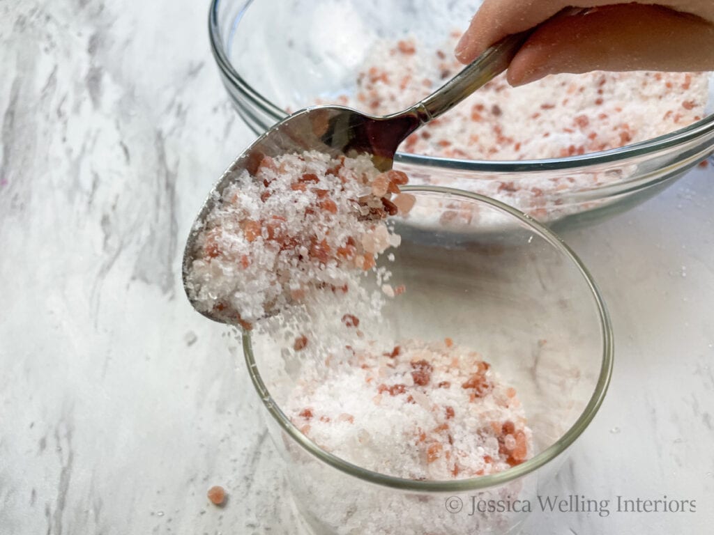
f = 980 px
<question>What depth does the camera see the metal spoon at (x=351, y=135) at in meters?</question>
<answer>0.257</answer>
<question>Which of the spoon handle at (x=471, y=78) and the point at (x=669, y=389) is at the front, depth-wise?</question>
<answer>spoon handle at (x=471, y=78)</answer>
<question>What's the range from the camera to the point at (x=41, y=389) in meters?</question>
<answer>0.297</answer>
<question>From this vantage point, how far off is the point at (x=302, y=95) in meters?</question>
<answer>0.358</answer>
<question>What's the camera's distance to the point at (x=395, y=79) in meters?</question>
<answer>0.357</answer>
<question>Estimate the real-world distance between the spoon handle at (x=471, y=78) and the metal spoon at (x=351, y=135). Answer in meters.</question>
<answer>0.034</answer>
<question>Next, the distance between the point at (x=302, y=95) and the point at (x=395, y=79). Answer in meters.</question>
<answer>0.034</answer>
